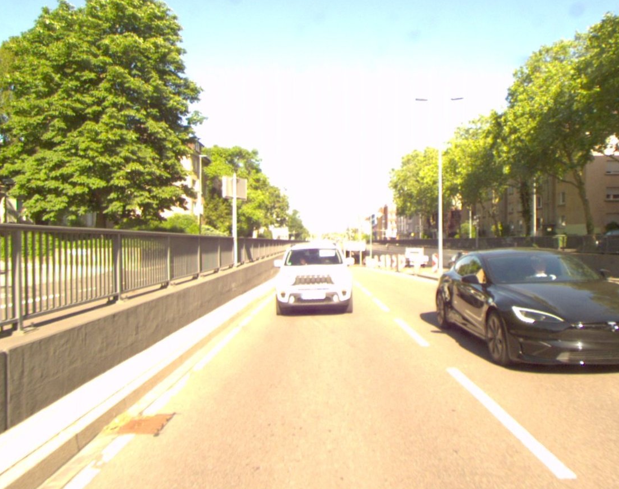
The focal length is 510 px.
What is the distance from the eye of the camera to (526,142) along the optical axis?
1588 inches

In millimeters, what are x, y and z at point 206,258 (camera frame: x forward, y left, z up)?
(12794, 2538, -376)

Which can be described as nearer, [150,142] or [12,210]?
[150,142]

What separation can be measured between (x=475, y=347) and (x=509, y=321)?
64 cm

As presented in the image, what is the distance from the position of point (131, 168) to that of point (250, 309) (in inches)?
494

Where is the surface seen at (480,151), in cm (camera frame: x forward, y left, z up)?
(5468, -1826, 986)

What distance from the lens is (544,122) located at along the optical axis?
36819mm

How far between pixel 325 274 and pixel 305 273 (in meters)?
0.49

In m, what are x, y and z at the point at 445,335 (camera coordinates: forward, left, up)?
(9.45, -2.54, -1.69)

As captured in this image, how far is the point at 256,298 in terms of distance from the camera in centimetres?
1607

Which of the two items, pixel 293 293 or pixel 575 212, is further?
pixel 575 212

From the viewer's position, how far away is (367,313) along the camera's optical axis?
1292 cm

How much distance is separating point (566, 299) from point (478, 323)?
50.8 inches

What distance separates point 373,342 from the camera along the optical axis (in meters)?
8.98

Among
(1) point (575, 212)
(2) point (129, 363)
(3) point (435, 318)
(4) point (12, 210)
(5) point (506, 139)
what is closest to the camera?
(2) point (129, 363)

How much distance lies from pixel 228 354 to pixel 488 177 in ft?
173

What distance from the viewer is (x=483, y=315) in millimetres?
6854

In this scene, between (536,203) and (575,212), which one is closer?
(575,212)

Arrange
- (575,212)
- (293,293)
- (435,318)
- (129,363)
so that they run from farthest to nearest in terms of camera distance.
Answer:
(575,212) → (293,293) → (435,318) → (129,363)

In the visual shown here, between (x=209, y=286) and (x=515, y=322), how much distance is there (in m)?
6.89

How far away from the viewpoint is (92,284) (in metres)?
6.43

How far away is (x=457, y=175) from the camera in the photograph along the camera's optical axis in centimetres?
5588

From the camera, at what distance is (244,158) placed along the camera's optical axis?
2749 inches
